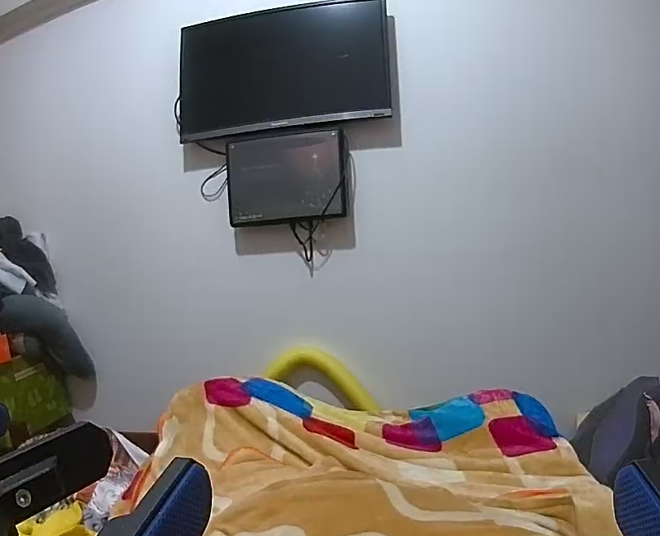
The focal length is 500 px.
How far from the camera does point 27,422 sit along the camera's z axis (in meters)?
1.562

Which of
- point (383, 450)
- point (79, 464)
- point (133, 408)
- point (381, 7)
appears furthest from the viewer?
point (133, 408)

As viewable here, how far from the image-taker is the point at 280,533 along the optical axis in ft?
1.749

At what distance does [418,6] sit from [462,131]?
48.9cm

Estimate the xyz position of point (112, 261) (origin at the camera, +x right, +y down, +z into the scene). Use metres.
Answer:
(-0.839, -0.041, 1.822)

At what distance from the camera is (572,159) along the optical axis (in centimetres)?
153.7

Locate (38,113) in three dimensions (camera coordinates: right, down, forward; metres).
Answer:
(-1.261, -0.686, 1.838)

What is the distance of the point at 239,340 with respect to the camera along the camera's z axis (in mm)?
1764

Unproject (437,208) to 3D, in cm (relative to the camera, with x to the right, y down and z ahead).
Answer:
(34.5, -19.7, 162.2)

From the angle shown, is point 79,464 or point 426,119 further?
point 426,119

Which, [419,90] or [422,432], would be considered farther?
[419,90]

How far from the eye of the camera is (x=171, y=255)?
70.07 inches

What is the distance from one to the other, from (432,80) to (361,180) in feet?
1.361

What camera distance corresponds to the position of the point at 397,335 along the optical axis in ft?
5.494

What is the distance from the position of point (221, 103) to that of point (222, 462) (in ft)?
4.013

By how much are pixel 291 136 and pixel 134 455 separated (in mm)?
1057

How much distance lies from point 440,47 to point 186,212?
1042 mm

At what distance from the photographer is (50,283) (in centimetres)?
182.8

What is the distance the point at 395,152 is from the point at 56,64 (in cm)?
150.1

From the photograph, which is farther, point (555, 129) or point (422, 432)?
point (555, 129)

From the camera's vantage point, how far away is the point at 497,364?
162.8 cm

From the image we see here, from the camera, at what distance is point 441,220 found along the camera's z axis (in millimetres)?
1624

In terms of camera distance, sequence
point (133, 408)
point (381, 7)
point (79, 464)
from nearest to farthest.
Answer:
point (79, 464), point (381, 7), point (133, 408)
